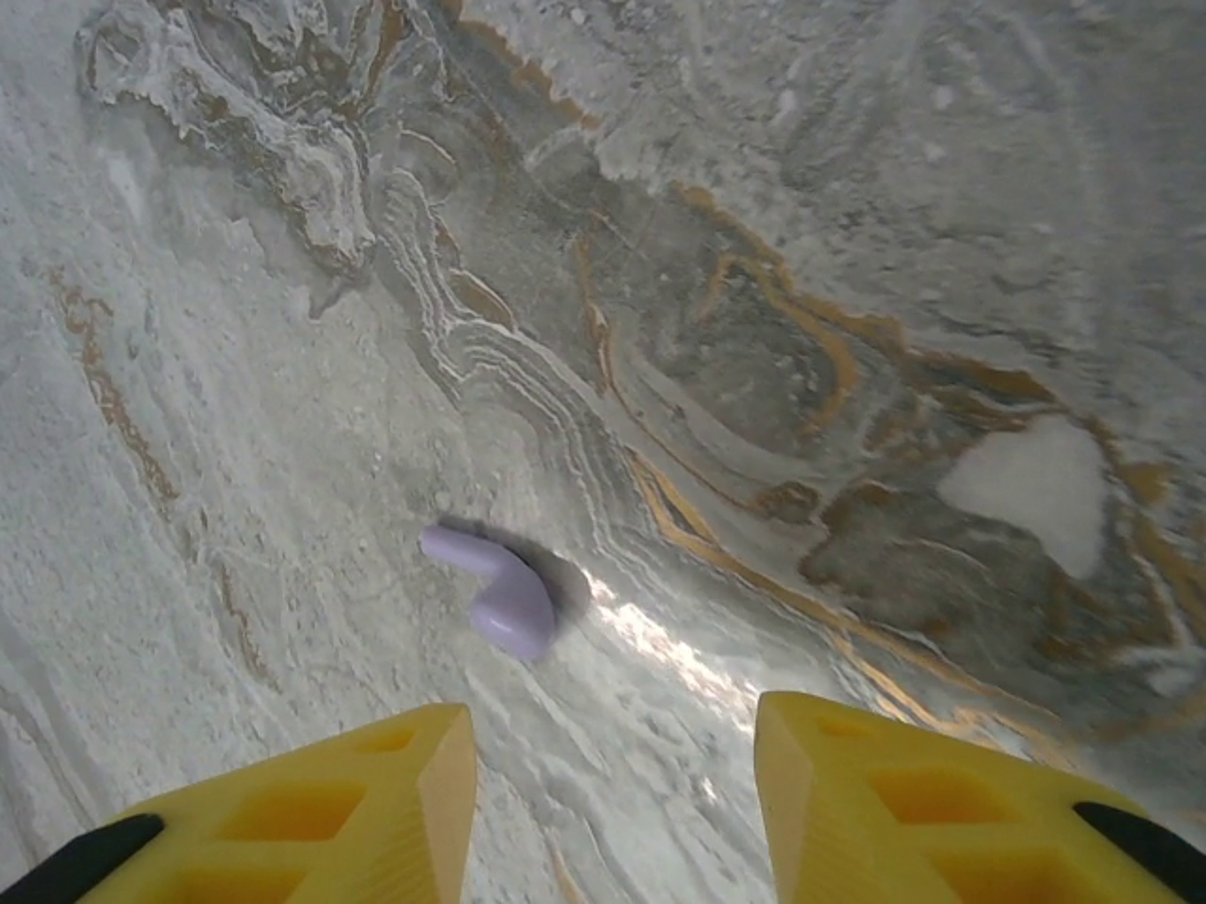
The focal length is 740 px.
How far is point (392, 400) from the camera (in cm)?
14.7
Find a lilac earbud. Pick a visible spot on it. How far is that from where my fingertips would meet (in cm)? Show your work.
Where the fingertips would meet: pixel (613, 731), depth ≈ 9.3 cm
Lilac earbud: pixel (513, 607), depth ≈ 12.8 cm
Ahead = object depth - fingertip depth = 12.8 - 9.3 = 3.5 cm
Right of the fingertips ≈ -1.7 cm
Down from the fingertips ≈ -0.9 cm
Straight-line distance = √(ahead² + right² + down²) = √(3.5² + (-1.7)² + (-0.9)²) = 4.0 cm
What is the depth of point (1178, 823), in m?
0.097
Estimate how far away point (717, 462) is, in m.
0.119
